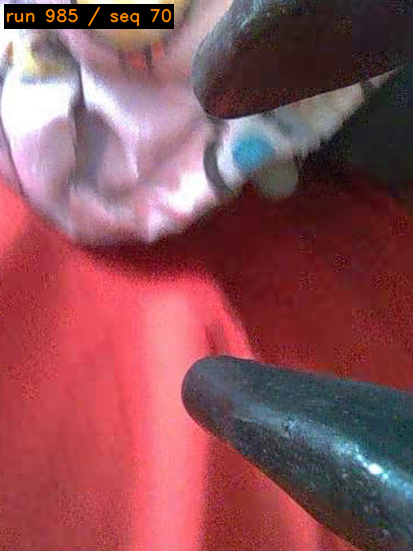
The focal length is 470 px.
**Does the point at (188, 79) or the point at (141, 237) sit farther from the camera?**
The point at (141, 237)

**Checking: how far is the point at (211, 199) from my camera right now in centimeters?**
25.6 centimetres

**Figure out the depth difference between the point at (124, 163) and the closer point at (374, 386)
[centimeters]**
18.6 centimetres

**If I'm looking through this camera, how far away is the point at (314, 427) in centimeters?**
6.3 centimetres

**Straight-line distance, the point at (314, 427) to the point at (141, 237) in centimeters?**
22.4 centimetres

